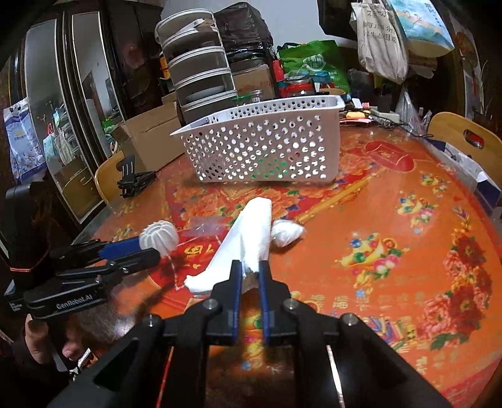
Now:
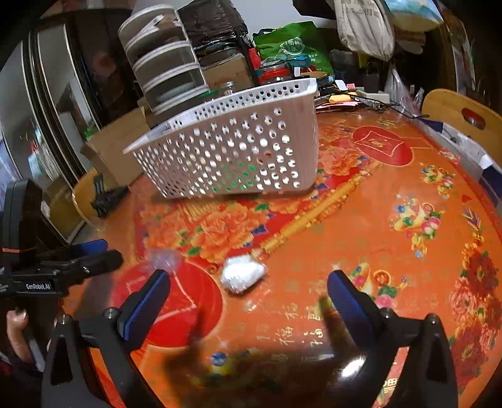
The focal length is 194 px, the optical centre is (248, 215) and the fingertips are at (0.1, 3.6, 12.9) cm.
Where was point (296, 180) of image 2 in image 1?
[323, 173]
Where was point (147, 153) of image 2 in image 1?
[189, 140]
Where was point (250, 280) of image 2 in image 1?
[293, 237]
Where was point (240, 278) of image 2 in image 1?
[287, 233]
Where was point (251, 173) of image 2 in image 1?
[281, 166]
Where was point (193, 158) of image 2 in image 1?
[231, 149]
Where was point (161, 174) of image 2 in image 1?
[202, 159]
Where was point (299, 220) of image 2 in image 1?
[324, 203]
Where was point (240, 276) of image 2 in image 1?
[287, 232]
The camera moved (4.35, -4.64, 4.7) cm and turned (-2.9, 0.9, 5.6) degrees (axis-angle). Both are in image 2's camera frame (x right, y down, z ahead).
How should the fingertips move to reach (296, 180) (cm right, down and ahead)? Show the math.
Same point in image 1: (323, 173)
Lens distortion: too large to triangulate
Depth ≈ 22.3 cm
Right of the camera ≈ 5.6 cm
Down from the camera ≈ -4.2 cm
From the fingertips = (right, down, depth) - fingertips = (5.6, -4.2, 22.3) - (0.1, 3.6, 12.9) = (5.5, -7.8, 9.4) cm
Is that point where the fingertips would close? no
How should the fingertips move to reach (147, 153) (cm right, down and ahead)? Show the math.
Same point in image 1: (189, 140)
Lens distortion: too large to triangulate
Depth ≈ 24.7 cm
Right of the camera ≈ -14.9 cm
Down from the camera ≈ -9.1 cm
From the fingertips = (right, down, depth) - fingertips = (-14.9, -9.1, 24.7) - (0.1, 3.6, 12.9) = (-15.0, -12.7, 11.8) cm
Is that point where the fingertips would close? no
